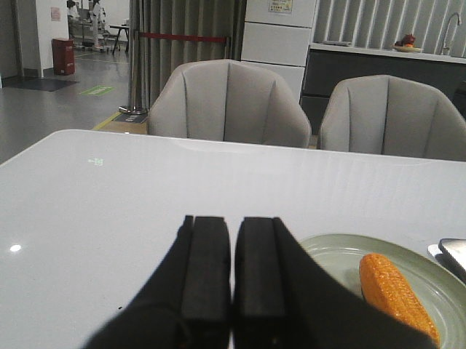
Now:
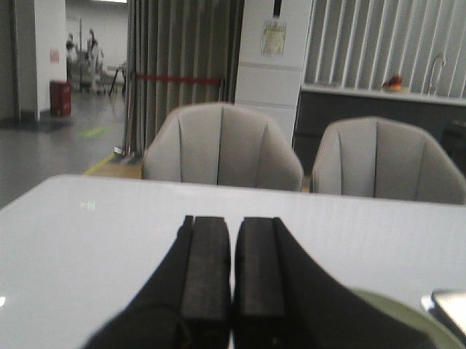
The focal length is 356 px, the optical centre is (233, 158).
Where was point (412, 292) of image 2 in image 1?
[418, 241]
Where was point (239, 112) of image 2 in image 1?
[246, 69]
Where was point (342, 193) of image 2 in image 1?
[350, 148]
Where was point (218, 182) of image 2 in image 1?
[224, 138]
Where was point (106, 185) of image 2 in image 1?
[112, 140]
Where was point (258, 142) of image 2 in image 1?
[266, 99]
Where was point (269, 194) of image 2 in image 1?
[275, 150]
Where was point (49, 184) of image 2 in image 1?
[54, 137]
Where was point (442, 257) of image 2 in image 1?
[449, 211]
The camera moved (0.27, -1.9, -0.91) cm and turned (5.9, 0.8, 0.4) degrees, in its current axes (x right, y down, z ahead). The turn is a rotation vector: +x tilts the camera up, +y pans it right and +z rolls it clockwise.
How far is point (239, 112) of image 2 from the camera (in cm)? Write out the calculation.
Match in image 1: (246, 69)
Lens distortion: small
Corrected for the turn = (246, 69) rotated by (-5.9, -0.8, -0.4) degrees = (240, 107)
Disparity in y = 107 − 112 = -5 px, too small to triangulate
Depth ≈ 121.0 cm
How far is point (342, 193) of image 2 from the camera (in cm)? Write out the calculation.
Match in image 1: (350, 148)
Lens distortion: small
Corrected for the turn = (350, 148) rotated by (-5.9, -0.8, -0.4) degrees = (345, 184)
Disparity in y = 184 − 193 = -9 px, too small to triangulate
Depth ≈ 119.9 cm
